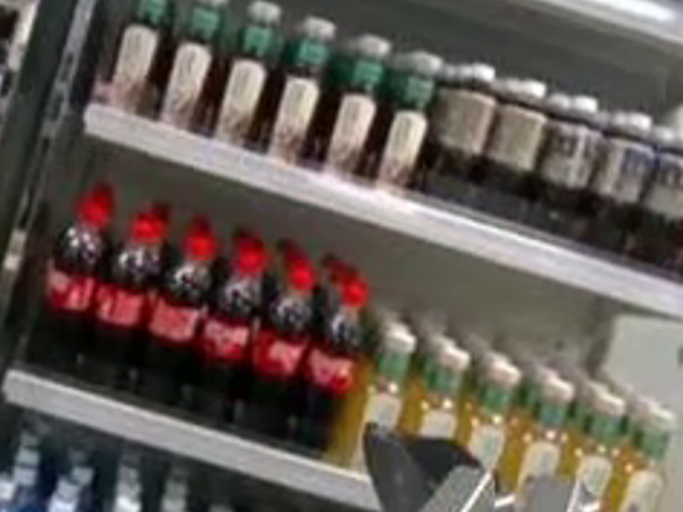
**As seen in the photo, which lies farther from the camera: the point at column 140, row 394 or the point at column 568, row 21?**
The point at column 568, row 21.

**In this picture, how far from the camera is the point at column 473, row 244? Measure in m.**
1.27 m.

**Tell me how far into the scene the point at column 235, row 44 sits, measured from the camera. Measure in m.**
1.25 m.

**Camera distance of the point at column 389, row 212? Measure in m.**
1.24 m.

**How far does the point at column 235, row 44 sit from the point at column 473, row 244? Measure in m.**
0.40 m.

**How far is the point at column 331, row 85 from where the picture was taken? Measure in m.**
1.28 m.

